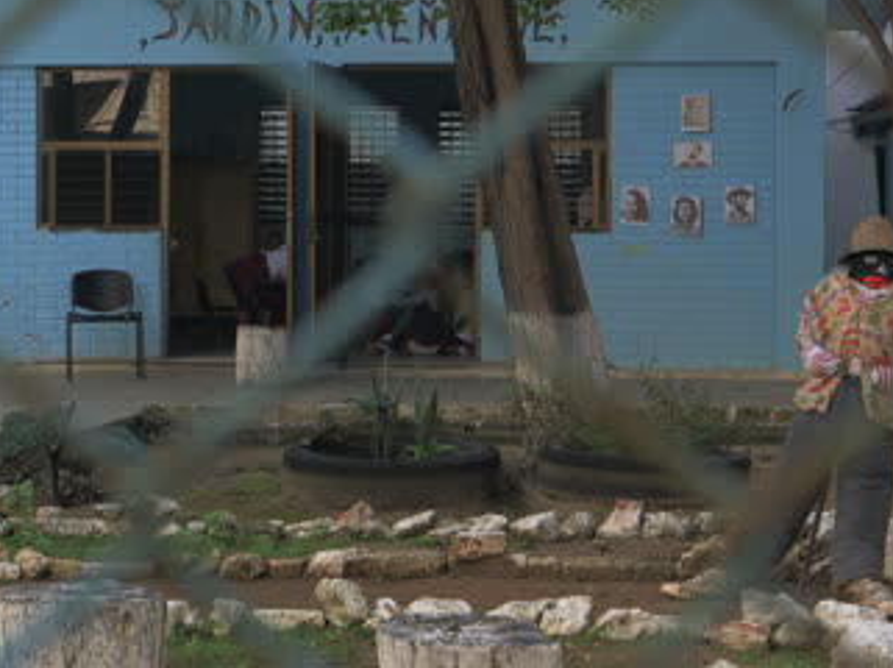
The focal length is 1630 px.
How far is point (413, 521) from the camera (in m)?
6.717
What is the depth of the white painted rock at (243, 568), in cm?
585.9
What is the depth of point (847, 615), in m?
4.941
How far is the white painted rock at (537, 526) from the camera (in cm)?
656.2
